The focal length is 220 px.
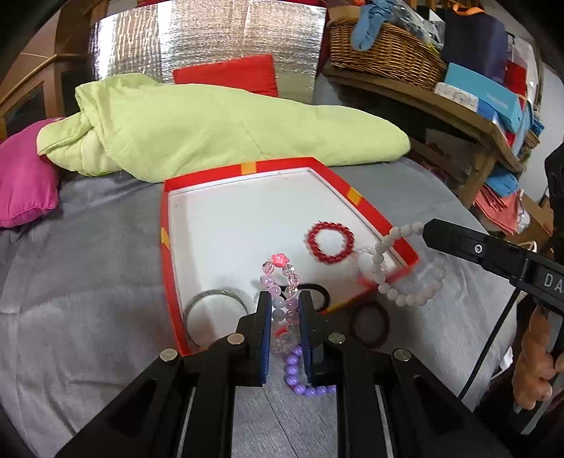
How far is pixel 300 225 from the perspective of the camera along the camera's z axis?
282 mm

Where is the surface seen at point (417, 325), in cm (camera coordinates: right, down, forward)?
(15.2, 9.3, 19.4)

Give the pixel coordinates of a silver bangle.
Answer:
(214, 292)

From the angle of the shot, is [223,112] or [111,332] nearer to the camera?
[111,332]

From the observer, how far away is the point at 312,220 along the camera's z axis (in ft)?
0.962

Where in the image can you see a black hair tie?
(317, 292)

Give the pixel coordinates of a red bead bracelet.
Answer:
[310, 240]

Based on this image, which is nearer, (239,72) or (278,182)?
(278,182)

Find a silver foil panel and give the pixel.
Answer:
[211, 46]

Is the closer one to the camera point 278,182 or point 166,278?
point 166,278

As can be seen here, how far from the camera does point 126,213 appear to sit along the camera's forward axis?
28.4 cm

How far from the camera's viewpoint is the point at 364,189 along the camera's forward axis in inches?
15.14

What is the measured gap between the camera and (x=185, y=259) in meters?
0.231

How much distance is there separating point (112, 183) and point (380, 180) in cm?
55.8

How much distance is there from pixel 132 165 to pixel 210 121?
0.152 metres

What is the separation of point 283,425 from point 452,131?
3.383 feet

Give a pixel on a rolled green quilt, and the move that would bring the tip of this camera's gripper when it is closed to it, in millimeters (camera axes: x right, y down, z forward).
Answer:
(211, 130), offset (-121, -225, 192)

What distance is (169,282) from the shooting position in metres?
0.189

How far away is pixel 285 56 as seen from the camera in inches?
27.05

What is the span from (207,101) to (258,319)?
1.210 feet

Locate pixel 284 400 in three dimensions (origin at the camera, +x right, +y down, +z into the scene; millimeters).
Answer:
(2, 130, 143)

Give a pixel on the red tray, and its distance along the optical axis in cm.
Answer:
(163, 229), 22.3 cm

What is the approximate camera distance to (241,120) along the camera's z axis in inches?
13.24
